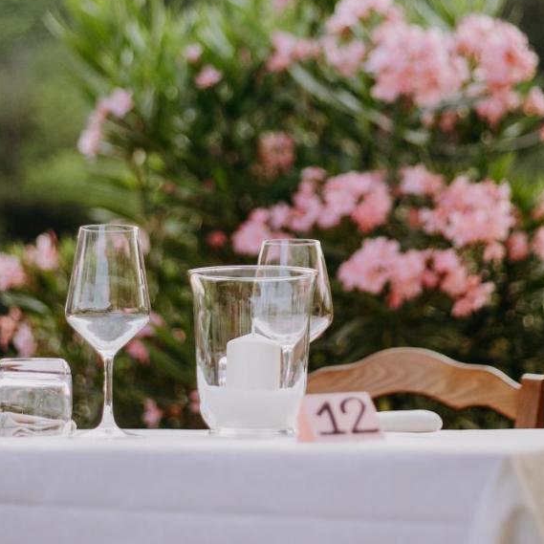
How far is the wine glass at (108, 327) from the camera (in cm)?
136.1
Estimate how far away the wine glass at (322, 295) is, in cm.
141.8
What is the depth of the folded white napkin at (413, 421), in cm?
140.2
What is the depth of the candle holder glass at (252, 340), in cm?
128.2
